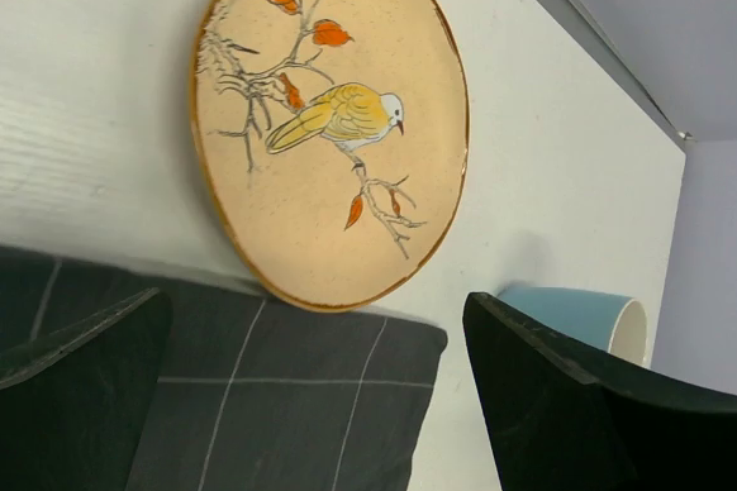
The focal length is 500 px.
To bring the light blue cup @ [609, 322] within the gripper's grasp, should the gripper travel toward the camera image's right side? yes
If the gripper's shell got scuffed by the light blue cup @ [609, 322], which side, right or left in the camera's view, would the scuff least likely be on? left
